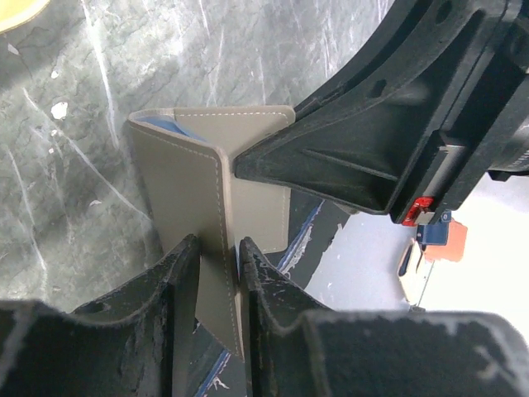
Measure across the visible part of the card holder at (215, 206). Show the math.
Real size ≈ 11.1 cm
Edges: (211, 107), (217, 339)
Apparent size = √((217 − 211)² + (339 − 107)²) = 232 px
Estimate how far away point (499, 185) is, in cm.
90.7
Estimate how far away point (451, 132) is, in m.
0.143
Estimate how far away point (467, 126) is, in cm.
14.0
